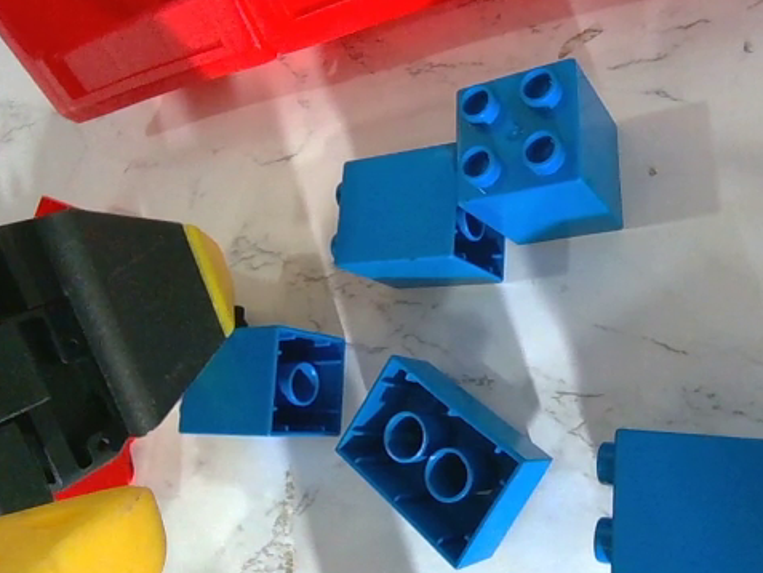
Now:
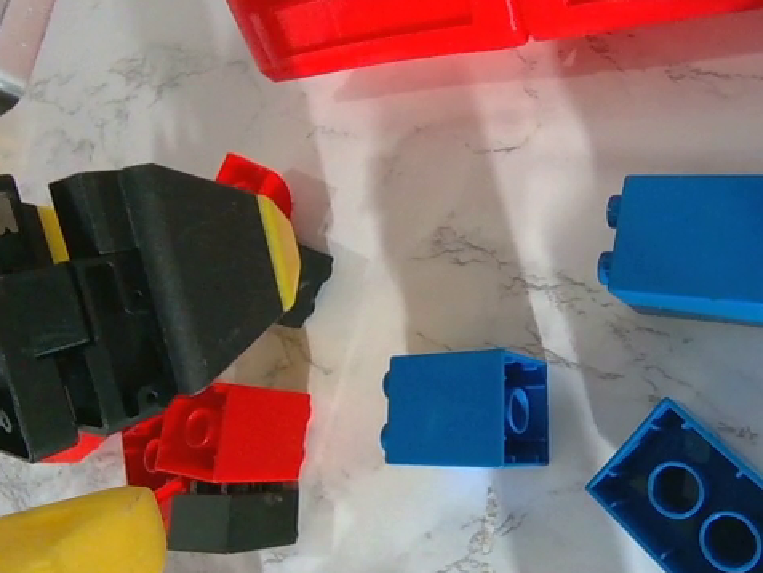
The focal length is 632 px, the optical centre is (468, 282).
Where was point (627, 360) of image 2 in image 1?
[389, 333]
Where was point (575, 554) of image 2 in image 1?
[358, 519]
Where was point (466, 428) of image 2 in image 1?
[231, 412]
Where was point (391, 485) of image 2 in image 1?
[206, 486]
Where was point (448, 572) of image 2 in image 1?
[257, 558]
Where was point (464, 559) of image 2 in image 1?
[270, 543]
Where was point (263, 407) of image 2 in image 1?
hidden
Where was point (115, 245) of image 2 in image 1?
moved
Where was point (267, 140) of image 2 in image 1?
[90, 180]
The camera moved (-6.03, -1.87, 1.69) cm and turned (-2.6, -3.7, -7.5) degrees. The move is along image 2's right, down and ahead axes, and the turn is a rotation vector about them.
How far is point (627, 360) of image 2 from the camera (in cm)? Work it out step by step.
In image 1: (389, 333)
Lens distortion: small
Without the rotation = (389, 333) rotated by (2.6, 3.7, 7.5) degrees = (426, 296)
Disparity in x = 426 − 627 = -201 px
Pixels from centre = 426 − 468 = -42 px
Depth = (focal length × move right − pixels from centre × move ahead) ÷ disparity = (632 × (-6.03) − (-42) × 1.69) ÷ (-201) = (-3810.96 − (-70.98)) ÷ (-201) = -3739.98 ÷ (-201) = 18.6 cm
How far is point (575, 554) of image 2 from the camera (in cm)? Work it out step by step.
In image 1: (358, 519)
Lens distortion: small
Without the rotation = (358, 519) rotated by (2.6, 3.7, 7.5) degrees = (374, 471)
Disparity in x = 374 − 575 = -201 px
Pixels from centre = 374 − 468 = -94 px
Depth = (focal length × move right − pixels from centre × move ahead) ÷ disparity = (632 × (-6.03) − (-94) × 1.69) ÷ (-201) = (-3810.96 − (-158.86)) ÷ (-201) = -3652.1 ÷ (-201) = 18.2 cm
